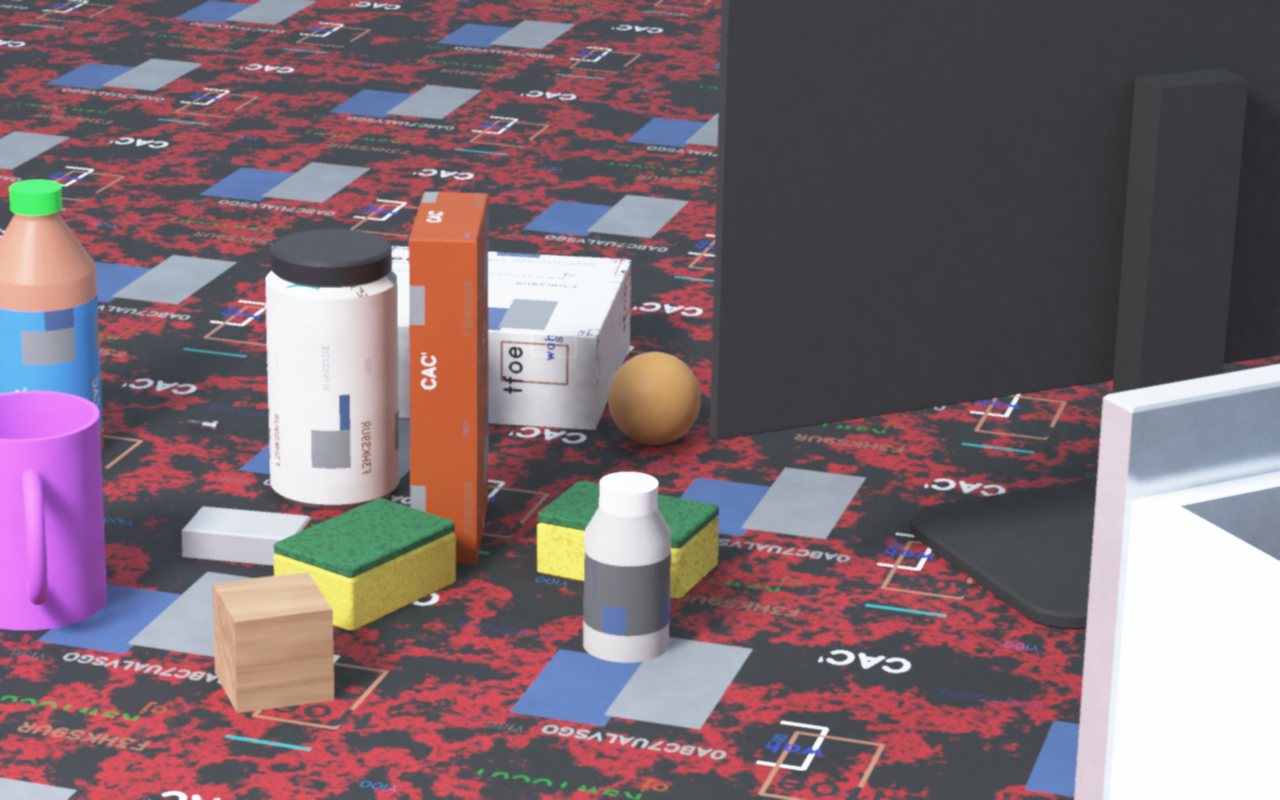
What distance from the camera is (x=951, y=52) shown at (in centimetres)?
165.9

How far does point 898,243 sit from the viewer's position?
1.682m

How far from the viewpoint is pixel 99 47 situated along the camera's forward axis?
288.7 cm

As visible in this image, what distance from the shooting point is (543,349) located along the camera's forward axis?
1974 mm

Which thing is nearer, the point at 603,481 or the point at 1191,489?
the point at 1191,489

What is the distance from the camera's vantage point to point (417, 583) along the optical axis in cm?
173.0

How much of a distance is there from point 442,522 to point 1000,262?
1.092 feet

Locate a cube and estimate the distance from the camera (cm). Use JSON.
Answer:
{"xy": [273, 642], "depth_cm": 159.5}

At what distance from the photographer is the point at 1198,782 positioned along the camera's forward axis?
78.1 centimetres

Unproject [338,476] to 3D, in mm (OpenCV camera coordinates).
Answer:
(-174, 44, 1844)

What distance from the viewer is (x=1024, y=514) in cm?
184.4

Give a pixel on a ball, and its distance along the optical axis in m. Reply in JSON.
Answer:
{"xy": [654, 398], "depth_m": 1.933}

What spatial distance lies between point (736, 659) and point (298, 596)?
23.3 centimetres

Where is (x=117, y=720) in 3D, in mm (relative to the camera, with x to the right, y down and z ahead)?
(-260, 159, 1591)

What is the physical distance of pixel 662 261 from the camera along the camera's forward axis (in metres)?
2.317

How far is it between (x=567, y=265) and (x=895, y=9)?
0.510m

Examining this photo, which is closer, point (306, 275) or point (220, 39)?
point (306, 275)

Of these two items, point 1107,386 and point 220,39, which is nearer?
point 1107,386

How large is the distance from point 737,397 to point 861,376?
0.241 feet
